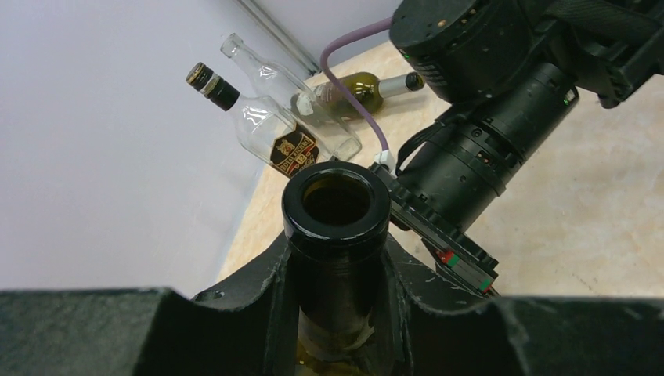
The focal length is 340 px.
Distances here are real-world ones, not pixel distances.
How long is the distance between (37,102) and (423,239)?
0.624 m

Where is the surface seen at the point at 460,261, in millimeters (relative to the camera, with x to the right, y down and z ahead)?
(67, 40, 183)

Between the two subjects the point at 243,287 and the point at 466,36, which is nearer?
the point at 243,287

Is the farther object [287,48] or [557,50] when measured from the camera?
[287,48]

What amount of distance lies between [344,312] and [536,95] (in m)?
0.161

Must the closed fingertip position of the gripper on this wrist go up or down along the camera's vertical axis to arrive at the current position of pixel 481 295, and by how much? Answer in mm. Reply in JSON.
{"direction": "down", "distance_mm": 40}

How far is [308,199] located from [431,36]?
0.346 feet

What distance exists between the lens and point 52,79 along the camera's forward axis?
0.534 meters

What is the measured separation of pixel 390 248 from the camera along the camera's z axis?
0.110 meters

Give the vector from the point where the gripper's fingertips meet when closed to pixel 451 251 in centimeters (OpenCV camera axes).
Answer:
(6.2, 1.5, 3.4)

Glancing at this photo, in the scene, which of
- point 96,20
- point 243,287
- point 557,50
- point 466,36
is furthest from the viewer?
point 96,20

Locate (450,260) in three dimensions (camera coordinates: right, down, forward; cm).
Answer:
(6.1, 3.9, 18.3)

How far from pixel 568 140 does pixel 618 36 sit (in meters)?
0.210

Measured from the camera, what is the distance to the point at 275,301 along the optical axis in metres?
0.069

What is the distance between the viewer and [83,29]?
1.867ft

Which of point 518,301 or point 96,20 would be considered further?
point 96,20

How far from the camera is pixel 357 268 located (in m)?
0.091

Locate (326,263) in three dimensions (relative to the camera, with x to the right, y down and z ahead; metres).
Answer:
(-0.003, 0.020, 0.088)

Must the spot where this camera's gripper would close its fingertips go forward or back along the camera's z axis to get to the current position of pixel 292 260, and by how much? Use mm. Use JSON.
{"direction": "back", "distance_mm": 47}

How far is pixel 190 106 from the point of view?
2.262 feet

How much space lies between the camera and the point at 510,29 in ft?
0.511

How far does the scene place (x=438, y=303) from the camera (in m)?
0.068

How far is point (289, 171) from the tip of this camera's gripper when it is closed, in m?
0.305

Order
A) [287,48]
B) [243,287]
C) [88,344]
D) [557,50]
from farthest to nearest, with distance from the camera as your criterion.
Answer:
1. [287,48]
2. [557,50]
3. [243,287]
4. [88,344]

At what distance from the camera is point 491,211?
36.6cm

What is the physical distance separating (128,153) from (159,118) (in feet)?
0.293

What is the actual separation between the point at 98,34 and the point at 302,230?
705 mm
